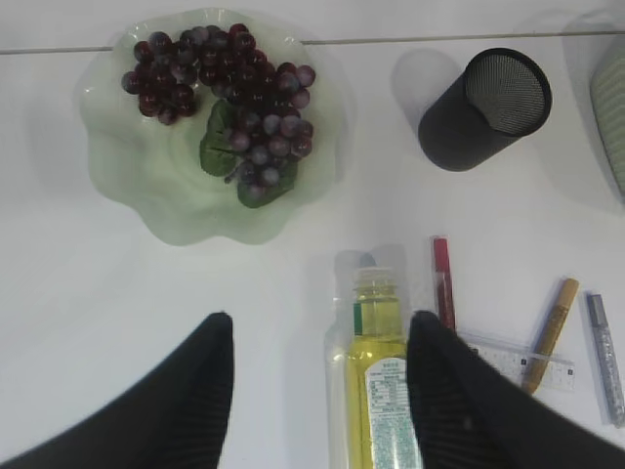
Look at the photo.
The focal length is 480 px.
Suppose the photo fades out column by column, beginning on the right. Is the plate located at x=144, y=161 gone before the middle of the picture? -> no
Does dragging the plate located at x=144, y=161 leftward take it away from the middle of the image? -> yes
